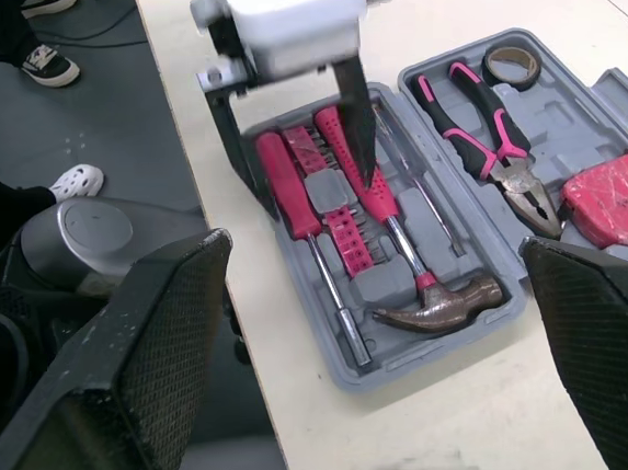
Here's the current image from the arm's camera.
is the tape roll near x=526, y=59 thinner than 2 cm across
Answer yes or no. no
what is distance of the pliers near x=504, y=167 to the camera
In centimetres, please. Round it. 29 cm.
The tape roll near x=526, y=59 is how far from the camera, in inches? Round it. About 13 in from the camera.
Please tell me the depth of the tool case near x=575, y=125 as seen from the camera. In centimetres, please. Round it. It's 30 cm away.
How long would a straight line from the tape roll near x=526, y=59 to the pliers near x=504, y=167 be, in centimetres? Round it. My estimate is 10 cm.
